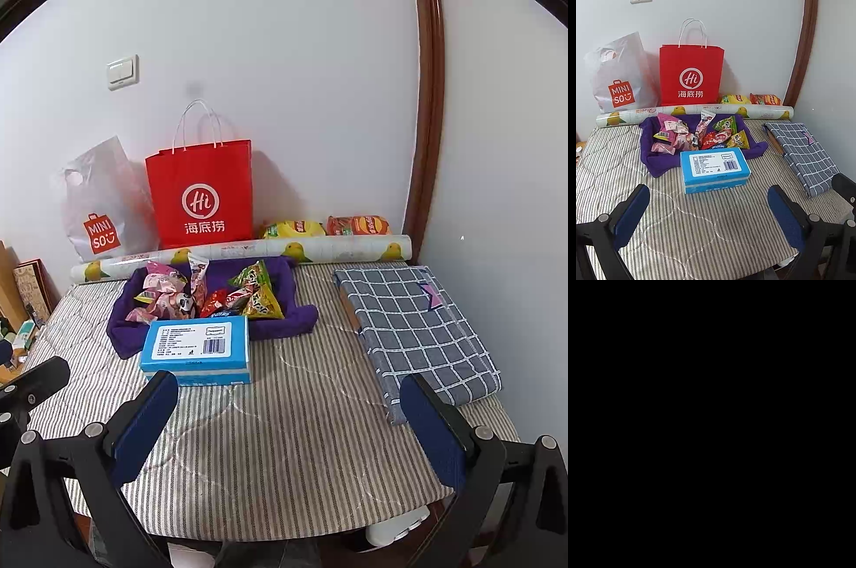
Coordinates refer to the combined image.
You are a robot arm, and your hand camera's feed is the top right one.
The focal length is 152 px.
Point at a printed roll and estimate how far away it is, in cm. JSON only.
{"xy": [686, 112], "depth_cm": 53.3}
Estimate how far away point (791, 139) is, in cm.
51.2
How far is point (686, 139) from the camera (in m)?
0.408
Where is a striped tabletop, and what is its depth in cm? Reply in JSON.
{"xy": [686, 231], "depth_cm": 27.3}
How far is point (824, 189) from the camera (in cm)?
35.1
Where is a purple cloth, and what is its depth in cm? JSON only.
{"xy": [659, 162], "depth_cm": 36.7}
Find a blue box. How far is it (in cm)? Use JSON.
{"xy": [714, 167], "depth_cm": 33.8}
